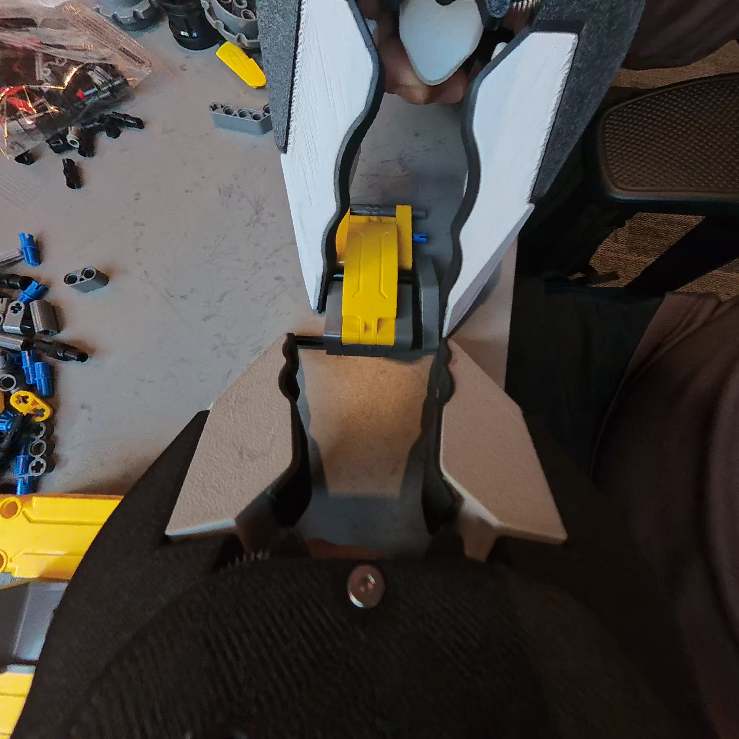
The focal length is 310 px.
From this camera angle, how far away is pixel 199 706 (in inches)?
1.52

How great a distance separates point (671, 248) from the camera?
12.40 inches

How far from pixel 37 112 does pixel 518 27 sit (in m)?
0.24

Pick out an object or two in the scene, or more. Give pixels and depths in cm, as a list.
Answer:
- yellow-and-grey brick assembly (372, 288): 13.9 cm
- tabletop (180, 248): 16.2 cm

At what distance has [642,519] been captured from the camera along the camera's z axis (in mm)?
187

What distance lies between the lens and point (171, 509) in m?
0.07

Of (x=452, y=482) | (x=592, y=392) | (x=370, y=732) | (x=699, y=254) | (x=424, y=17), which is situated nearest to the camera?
(x=370, y=732)

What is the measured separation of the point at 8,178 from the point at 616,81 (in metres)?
1.61

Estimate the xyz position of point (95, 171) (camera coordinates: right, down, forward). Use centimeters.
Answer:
(-15.1, -10.9, 17.1)

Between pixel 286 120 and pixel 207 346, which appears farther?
pixel 207 346

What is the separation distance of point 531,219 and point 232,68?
2.075ft

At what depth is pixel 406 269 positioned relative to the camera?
0.15m

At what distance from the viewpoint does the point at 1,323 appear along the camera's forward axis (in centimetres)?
14.4

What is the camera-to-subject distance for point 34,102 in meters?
0.17

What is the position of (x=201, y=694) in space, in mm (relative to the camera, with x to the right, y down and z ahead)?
(-22, 42, 40)

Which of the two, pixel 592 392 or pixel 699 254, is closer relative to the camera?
pixel 592 392

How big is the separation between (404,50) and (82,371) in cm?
19.7

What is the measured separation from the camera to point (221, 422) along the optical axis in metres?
0.09
